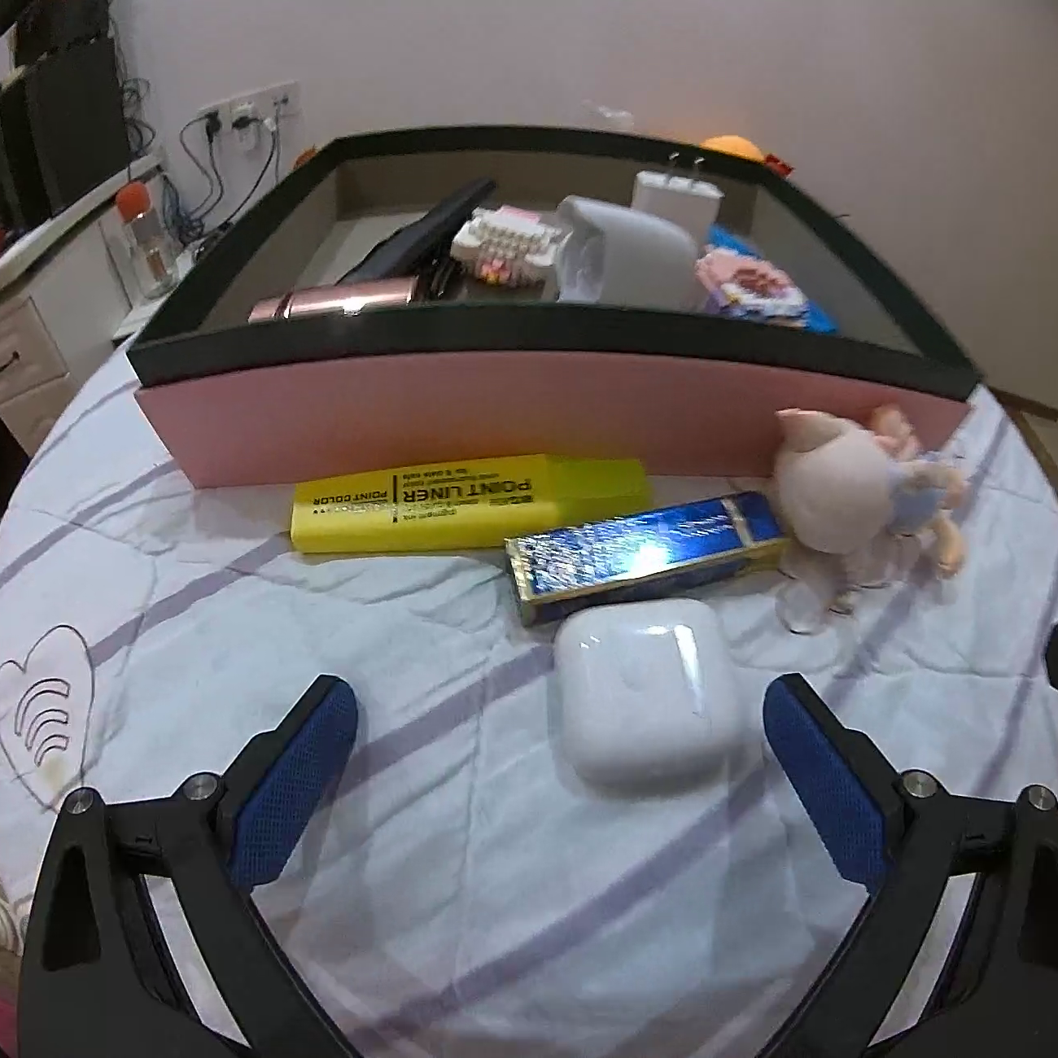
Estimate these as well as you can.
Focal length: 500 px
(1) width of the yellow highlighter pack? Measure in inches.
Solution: 1.0
